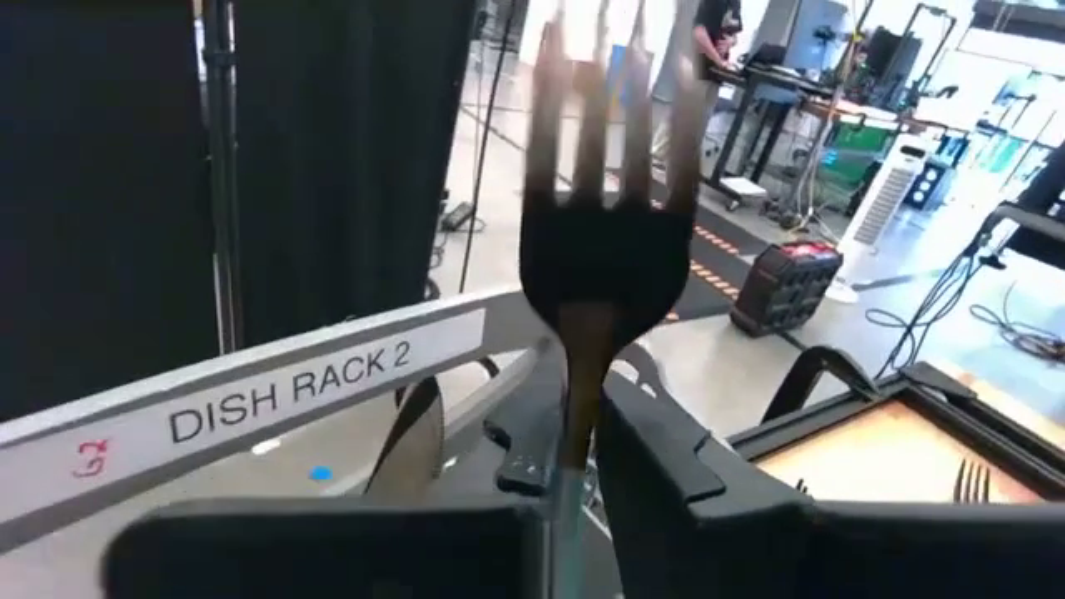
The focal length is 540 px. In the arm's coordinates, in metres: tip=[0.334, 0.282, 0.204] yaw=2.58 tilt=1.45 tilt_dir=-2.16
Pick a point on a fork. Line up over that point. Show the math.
Fork: pixel (603, 233)
Going straight down, the gripper lands at: (586, 398)
Offset right in the picture ≈ -0.007 m (measured parallel to the ground, though from here the point appears right of the landing spot)
Offset up in the picture ≈ -0.006 m (measured parallel to the ground, though from here the point appears above the landing spot)
Picture right, in the arm's axes = (cos(yaw), sin(yaw)) = (cos(2.58), sin(2.58)) = (-0.846, 0.533)
Picture up, in the arm's axes = (-sin(yaw), cos(yaw)) = (-0.533, -0.846)
Move = offset right × picture right + offset up × picture up = -0.007 × (-0.846, 0.533) + (-0.006) × (-0.533, -0.846) = (0.009, 0.001) m
Goal = tip + move = (0.334, 0.282) + (0.009, 0.001) = (0.343, 0.283) m
Length of the move = √(0.009² + 0.001²) = 0.009 m
Already lined up (within 0.02 m)? 0.009 < 0.02, so yes
